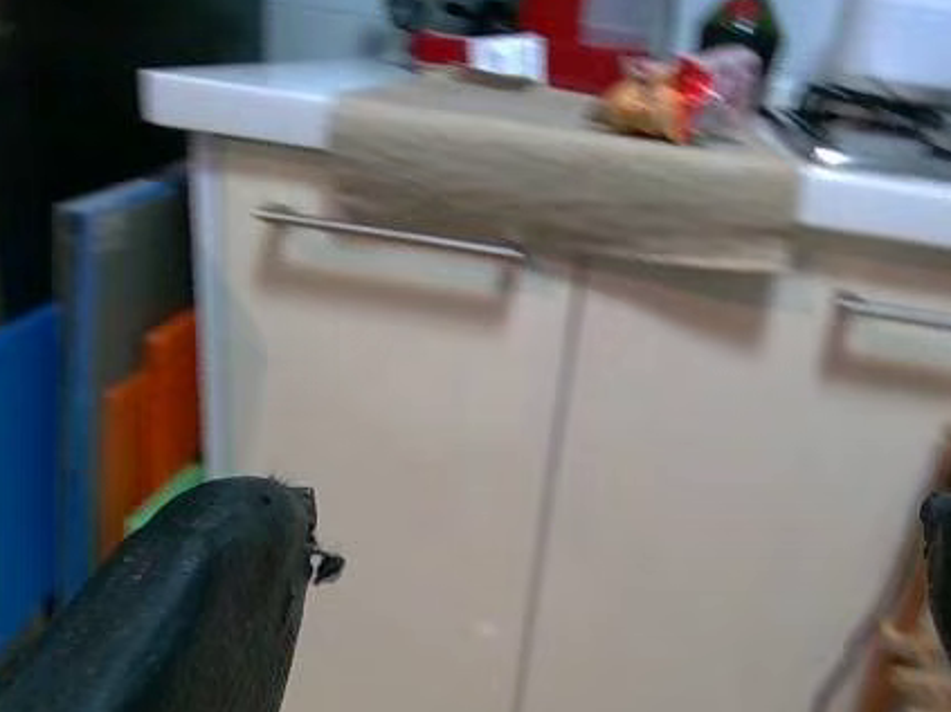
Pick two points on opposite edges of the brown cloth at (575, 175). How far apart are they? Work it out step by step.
Real size ~ 31.8 cm
Edge pixels: (334, 141), (792, 206)
Apparent size = sqrt((792 - 334)**2 + (206 - 141)**2) = 463 px
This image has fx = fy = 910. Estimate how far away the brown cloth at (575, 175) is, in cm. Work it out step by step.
Depth = focal length * real size / apparent size = 910 * 31.8 / 463 = 62.5 cm
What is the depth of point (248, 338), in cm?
72.3
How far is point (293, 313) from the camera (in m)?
0.710
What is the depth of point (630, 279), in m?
0.667
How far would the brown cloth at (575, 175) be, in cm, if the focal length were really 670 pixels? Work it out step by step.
Depth = focal length * real size / apparent size = 670 * 31.8 / 463 = 46.0 cm
